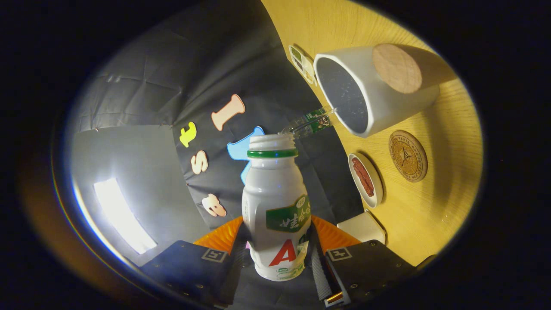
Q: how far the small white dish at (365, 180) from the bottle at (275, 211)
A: Best guess: 327 mm.
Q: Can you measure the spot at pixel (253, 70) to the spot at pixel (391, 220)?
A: Straight line: 1106 mm.
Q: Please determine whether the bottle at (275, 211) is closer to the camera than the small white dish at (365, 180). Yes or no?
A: Yes
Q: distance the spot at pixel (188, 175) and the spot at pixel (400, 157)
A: About 1438 mm.
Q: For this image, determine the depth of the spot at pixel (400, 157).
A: Maybe 142 mm.
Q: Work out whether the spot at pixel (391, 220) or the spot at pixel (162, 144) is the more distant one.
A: The spot at pixel (162, 144).
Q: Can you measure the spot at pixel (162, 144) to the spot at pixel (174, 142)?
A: About 153 mm apart.
